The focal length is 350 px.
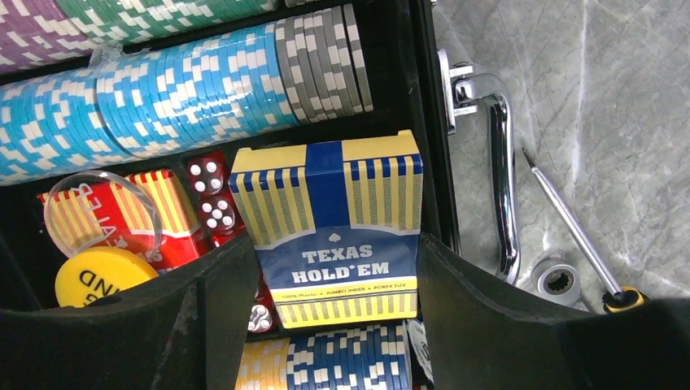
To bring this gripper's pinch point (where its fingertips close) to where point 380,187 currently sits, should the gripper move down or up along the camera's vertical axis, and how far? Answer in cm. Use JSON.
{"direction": "up", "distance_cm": 2.1}

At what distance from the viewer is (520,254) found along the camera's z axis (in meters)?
0.186

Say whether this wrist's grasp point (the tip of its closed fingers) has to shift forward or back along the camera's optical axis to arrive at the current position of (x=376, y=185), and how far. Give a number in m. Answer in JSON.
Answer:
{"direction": "back", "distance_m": 0.033}

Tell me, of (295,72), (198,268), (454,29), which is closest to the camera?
(198,268)

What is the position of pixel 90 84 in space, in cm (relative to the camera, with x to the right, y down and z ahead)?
(-9.5, -4.0, 12.7)

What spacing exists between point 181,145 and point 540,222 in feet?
0.576

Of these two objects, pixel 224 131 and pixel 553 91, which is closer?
pixel 224 131

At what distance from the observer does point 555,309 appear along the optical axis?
6.9cm

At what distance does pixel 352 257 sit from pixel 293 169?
0.142ft

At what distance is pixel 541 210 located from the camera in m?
0.182

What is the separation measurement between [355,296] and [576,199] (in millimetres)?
124

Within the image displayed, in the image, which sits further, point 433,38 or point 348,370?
point 348,370

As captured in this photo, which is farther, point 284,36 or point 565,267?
point 565,267

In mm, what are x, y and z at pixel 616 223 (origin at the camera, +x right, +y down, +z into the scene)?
(139, 16, 183)

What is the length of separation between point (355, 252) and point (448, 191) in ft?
0.149

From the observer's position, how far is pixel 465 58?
16.0cm

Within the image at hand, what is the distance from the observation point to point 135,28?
12.6 centimetres

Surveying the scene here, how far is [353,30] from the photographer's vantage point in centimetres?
11.7

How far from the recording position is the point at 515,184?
0.170m

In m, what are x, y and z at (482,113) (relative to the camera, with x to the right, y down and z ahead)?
(0.062, -0.038, 0.167)

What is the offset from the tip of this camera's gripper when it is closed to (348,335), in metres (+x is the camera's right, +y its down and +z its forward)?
(0.004, 0.052, 0.025)

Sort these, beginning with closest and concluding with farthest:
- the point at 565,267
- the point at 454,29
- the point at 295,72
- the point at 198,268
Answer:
the point at 198,268
the point at 295,72
the point at 454,29
the point at 565,267

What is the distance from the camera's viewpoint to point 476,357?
7.6 cm

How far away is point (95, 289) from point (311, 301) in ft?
0.332

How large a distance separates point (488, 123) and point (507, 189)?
1.30 inches

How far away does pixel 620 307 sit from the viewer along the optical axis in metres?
0.182

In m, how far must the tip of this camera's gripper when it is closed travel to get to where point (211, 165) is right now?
0.063
